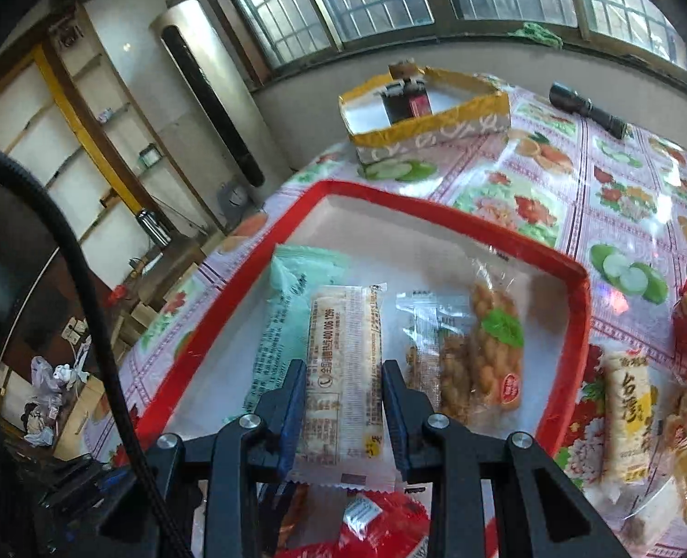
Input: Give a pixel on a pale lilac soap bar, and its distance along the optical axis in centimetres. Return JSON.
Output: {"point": null, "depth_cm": null}
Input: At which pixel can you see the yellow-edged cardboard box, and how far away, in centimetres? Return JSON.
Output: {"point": [430, 117], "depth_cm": 22.8}
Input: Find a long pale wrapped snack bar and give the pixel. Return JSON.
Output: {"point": [345, 365]}
